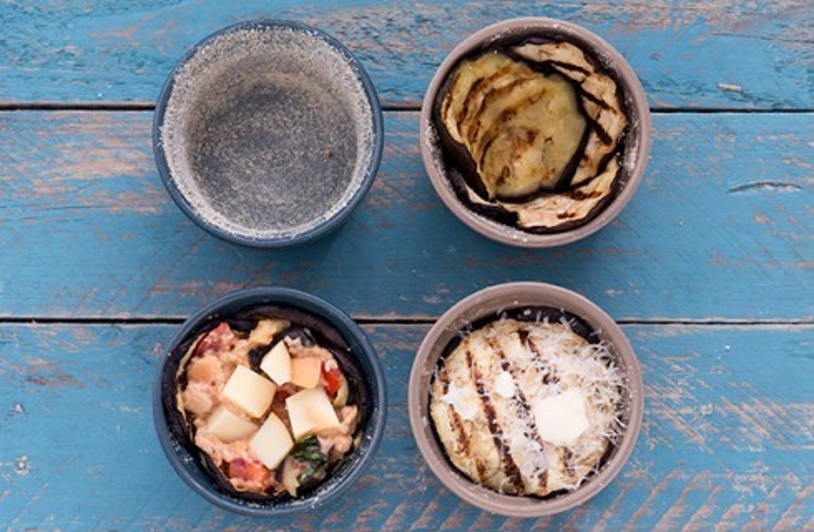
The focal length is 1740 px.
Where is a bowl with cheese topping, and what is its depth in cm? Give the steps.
Position in the image: (269, 403)
Opposite edges: (153, 406), (384, 398)
Size in the image = √((384 - 153)² + (406 - 398)²) = 231 px
Real size ≈ 9.9 cm
Depth = focal length × real size / size in the image = 1740 × 9.9 / 231 = 74.6 cm
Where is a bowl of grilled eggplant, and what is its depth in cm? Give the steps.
Position in the image: (525, 399)
Opposite edges: (419, 351), (632, 448)
Size in the image = √((632 - 419)² + (448 - 351)²) = 234 px
Real size ≈ 10.1 cm
Depth = focal length × real size / size in the image = 1740 × 10.1 / 234 = 75.1 cm
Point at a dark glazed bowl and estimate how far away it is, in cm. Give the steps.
Position in the image: (334, 479)
Opposite edges: (178, 472), (367, 339)
Size in the image = √((367 - 178)² + (472 - 339)²) = 231 px
Real size ≈ 9.9 cm
Depth = focal length × real size / size in the image = 1740 × 9.9 / 231 = 74.6 cm
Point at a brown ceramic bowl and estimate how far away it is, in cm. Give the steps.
Position in the image: (495, 308)
Opposite edges: (514, 516), (525, 283)
Size in the image = √((525 - 514)² + (516 - 283)²) = 233 px
Real size ≈ 10.1 cm
Depth = focal length × real size / size in the image = 1740 × 10.1 / 233 = 75.4 cm
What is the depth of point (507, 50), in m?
0.76
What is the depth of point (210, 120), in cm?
78.0
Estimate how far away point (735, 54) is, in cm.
80.8
